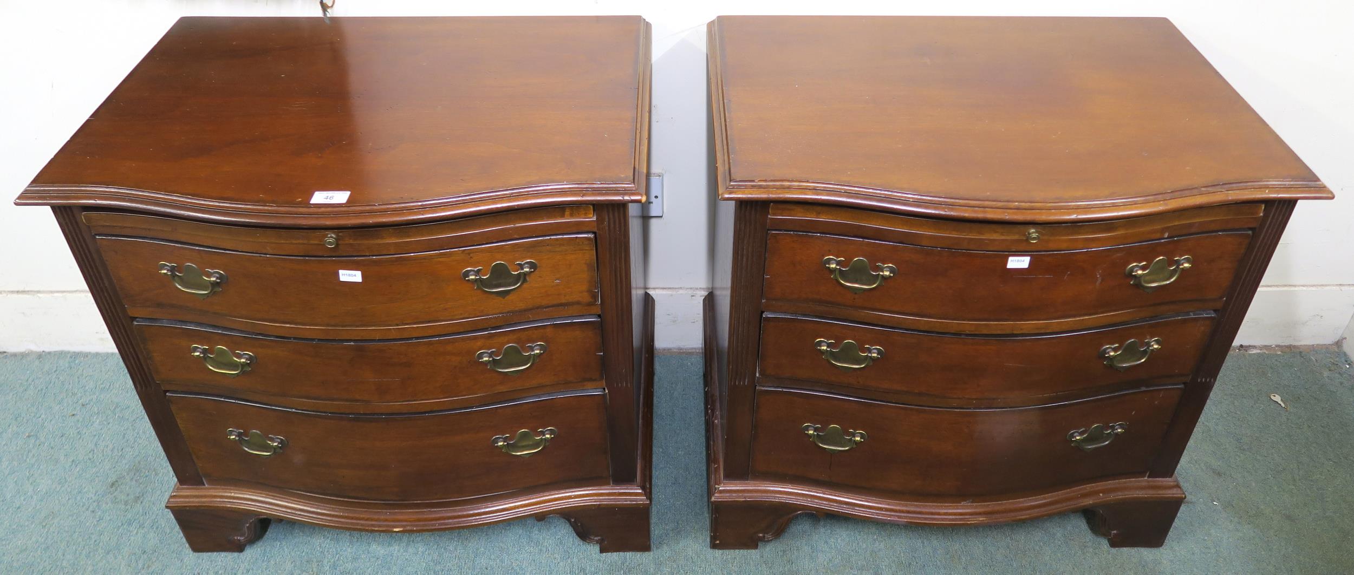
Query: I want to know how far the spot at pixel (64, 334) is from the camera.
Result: That's 2.44 metres.
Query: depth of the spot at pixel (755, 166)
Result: About 1.62 metres from the camera.
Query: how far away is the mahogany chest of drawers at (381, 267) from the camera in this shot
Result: Depth: 1.64 metres.
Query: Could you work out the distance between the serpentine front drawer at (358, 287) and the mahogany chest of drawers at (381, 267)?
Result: Close to 0.05 metres.
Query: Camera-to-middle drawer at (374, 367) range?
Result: Depth: 1.76 metres.
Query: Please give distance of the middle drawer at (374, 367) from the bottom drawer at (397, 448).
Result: Roughly 0.17 metres.
